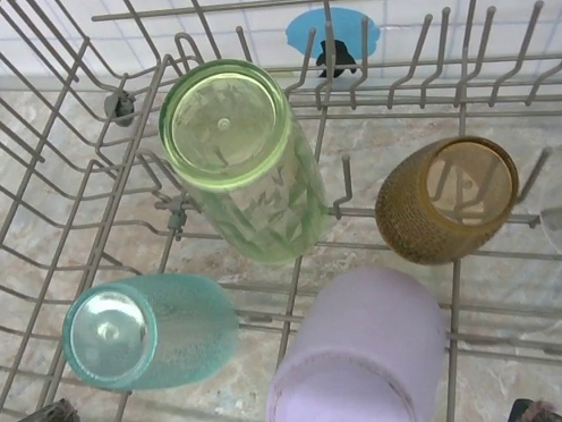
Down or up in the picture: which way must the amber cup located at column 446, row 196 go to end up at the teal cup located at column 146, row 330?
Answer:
down
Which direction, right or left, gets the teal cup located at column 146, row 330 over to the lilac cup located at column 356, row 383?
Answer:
right
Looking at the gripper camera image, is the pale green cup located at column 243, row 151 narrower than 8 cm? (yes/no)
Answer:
yes
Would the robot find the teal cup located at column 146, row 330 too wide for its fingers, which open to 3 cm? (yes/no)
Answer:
yes
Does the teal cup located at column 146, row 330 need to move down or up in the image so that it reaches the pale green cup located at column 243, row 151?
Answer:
up
